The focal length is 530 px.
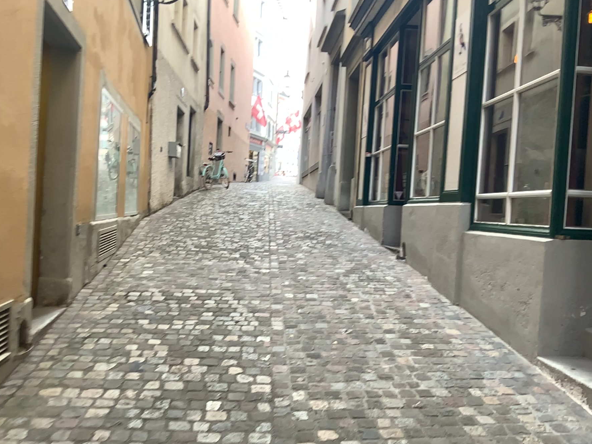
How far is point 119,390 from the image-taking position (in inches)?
106

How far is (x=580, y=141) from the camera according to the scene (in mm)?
3377

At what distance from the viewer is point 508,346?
3.49 metres

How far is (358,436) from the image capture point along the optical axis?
2.38m

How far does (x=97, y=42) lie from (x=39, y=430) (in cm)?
342

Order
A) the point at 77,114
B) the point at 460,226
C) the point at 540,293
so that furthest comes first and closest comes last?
the point at 460,226 → the point at 77,114 → the point at 540,293

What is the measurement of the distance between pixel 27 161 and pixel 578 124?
3242 mm

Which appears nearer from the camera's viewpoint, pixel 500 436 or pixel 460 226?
pixel 500 436

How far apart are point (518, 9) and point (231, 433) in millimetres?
3717

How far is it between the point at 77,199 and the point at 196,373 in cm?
190

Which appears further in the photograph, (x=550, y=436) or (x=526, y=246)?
(x=526, y=246)

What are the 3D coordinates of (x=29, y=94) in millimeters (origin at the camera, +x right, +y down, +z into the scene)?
(-1432, -686, 2847)

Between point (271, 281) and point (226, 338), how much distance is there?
1.49 m

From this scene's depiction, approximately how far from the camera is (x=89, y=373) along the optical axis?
2.88 metres

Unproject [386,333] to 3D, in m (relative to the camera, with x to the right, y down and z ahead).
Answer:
(0.63, 0.78, 3.70)

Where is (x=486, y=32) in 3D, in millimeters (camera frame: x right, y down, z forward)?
(1531, -1529, 4317)

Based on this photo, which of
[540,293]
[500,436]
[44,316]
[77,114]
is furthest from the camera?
[77,114]

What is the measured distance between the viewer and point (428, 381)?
2.97m

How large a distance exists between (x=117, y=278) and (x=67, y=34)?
2.20 metres

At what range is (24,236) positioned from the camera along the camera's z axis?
2.89 metres

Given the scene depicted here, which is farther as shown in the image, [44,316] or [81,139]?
[81,139]

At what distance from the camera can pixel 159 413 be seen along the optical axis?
2492mm

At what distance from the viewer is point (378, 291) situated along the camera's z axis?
4.74 metres
